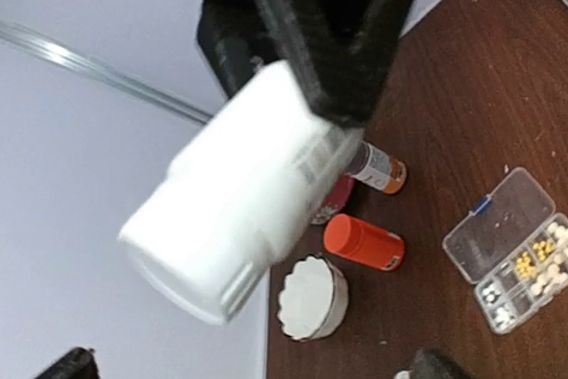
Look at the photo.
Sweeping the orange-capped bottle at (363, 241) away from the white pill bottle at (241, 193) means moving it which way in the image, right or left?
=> right
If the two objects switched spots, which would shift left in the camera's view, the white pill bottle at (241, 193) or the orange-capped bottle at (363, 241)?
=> the orange-capped bottle
